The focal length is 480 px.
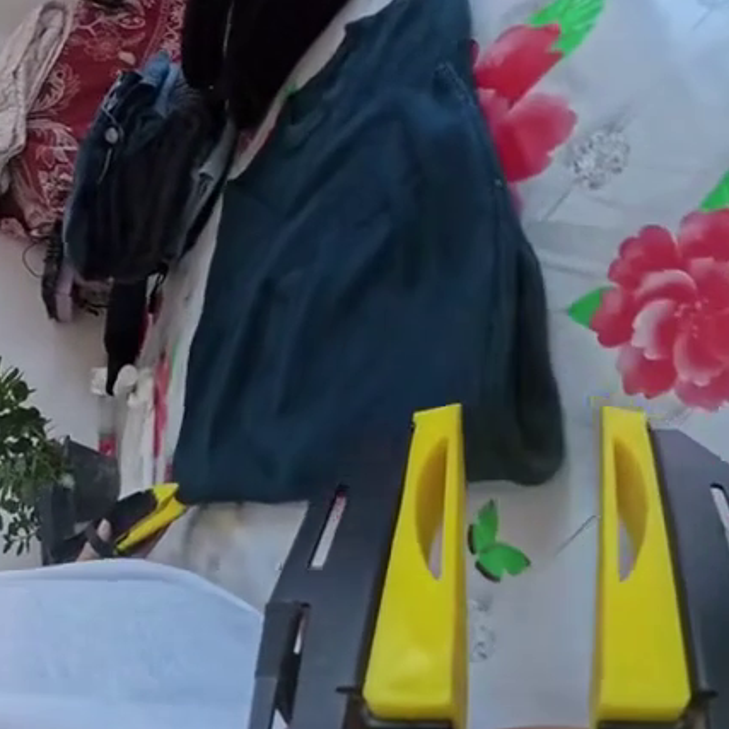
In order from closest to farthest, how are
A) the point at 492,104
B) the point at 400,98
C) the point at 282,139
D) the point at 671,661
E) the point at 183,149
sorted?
1. the point at 671,661
2. the point at 492,104
3. the point at 400,98
4. the point at 282,139
5. the point at 183,149

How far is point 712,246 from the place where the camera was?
157 mm

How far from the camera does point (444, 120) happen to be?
31.0cm

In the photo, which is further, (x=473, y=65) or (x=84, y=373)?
(x=84, y=373)

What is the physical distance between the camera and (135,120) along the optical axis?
758 mm

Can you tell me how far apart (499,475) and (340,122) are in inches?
16.22

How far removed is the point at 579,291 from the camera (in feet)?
0.68

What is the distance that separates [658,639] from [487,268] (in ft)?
0.70

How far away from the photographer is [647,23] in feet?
0.67

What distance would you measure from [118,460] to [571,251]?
1409mm

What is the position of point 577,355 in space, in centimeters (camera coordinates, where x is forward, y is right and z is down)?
(20.2, 9.5, -0.5)

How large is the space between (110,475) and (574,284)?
134.2 centimetres

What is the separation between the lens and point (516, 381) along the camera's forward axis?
212 mm

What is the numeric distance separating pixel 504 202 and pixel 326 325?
177 millimetres

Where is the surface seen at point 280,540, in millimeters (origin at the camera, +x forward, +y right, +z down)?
(413, -79, 152)

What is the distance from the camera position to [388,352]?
30.7 centimetres

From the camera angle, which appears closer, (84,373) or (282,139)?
(282,139)

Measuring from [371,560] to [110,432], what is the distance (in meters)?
1.85

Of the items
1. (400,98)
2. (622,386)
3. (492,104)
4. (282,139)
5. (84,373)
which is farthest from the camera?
(84,373)

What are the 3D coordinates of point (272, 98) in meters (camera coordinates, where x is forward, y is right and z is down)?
(0.767, -0.176, -0.447)

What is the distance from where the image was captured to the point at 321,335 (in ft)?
1.25

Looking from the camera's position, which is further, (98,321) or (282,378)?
(98,321)

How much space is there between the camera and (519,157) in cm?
26.1
